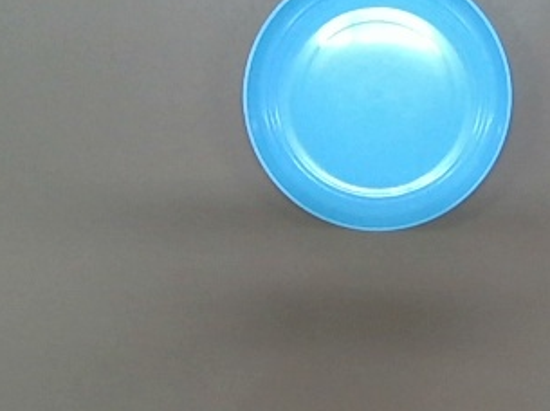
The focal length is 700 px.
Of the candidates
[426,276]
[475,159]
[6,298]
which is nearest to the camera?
[475,159]

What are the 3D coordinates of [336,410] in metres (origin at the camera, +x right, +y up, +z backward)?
(0.052, -0.171, -0.586)

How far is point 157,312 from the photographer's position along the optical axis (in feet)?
1.936

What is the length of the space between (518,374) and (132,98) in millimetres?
381

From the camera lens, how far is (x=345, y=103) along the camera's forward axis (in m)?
0.528

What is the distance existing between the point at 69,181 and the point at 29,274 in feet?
0.283

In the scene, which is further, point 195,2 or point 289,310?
point 289,310

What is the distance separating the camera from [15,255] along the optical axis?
597 mm

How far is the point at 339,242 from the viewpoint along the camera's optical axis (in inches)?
21.94

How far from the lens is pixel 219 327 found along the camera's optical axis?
585 mm

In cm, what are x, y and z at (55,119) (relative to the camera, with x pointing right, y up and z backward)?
(-16.8, 6.7, -56.9)

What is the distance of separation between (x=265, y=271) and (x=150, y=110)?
0.155 metres

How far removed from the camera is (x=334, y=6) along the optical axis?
0.514 metres

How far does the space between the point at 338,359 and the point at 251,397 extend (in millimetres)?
80

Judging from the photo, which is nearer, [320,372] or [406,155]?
[406,155]

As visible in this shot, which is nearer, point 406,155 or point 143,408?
point 406,155

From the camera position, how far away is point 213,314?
1.916ft

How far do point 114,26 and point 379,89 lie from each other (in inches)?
8.12

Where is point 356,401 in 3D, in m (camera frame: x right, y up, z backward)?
(0.068, -0.163, -0.582)

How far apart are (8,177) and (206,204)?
0.158m

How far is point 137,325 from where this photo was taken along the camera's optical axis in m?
0.595

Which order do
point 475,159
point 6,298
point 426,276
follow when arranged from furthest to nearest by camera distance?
point 6,298, point 426,276, point 475,159

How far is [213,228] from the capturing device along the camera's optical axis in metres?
0.569
